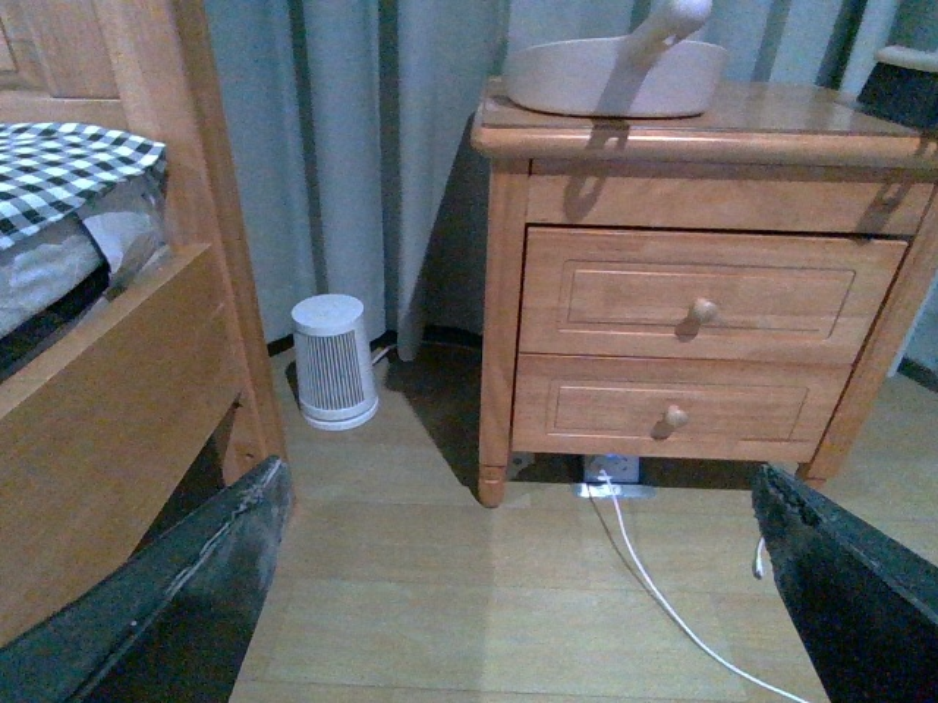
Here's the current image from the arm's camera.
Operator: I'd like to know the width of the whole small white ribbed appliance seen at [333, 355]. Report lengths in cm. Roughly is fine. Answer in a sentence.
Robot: The whole small white ribbed appliance seen at [333, 355] is roughly 12 centimetres across.
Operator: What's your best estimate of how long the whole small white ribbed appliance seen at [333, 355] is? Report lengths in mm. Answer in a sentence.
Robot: Measured along its longest side, the whole small white ribbed appliance seen at [333, 355] is about 216 millimetres.
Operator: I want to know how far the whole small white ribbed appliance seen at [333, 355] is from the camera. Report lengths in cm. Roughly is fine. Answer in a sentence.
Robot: The range from the camera to the whole small white ribbed appliance seen at [333, 355] is 88 centimetres.
